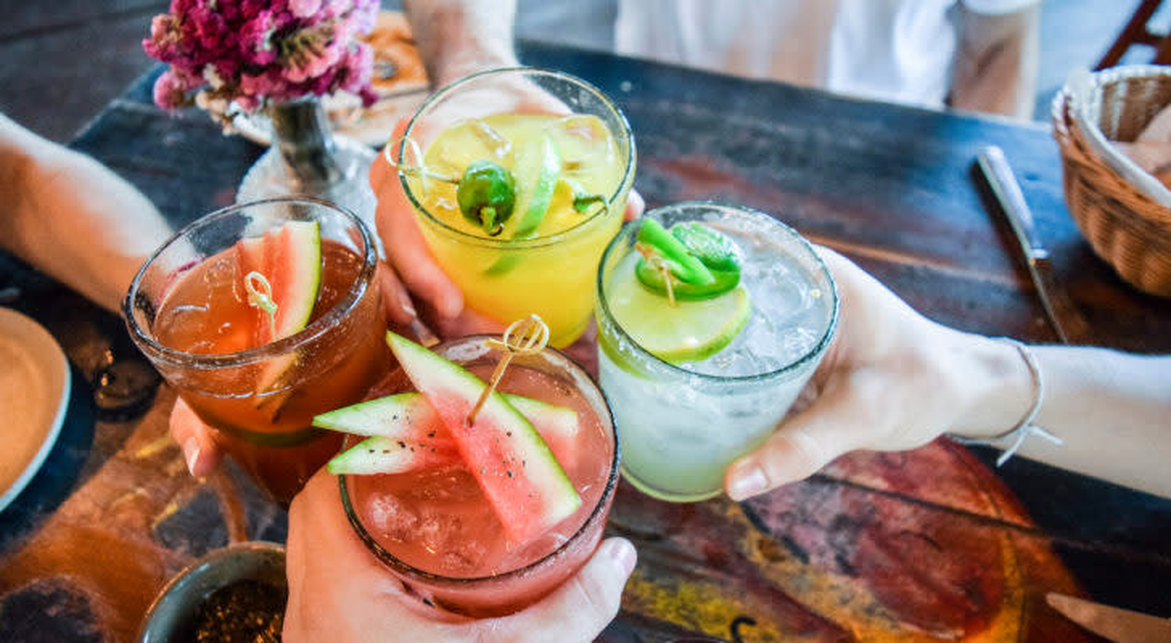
What's the lime juice drink at column 706, row 338's width?
(A) 2.4 cm
(B) 4.4 cm
(C) 8.3 cm
C
is the cocktail glass at column 304, row 359 over 20 cm wide
(A) No
(B) Yes
A
narrower than 10 cm, the pink drink at column 465, row 521?
(A) Yes
(B) No
A
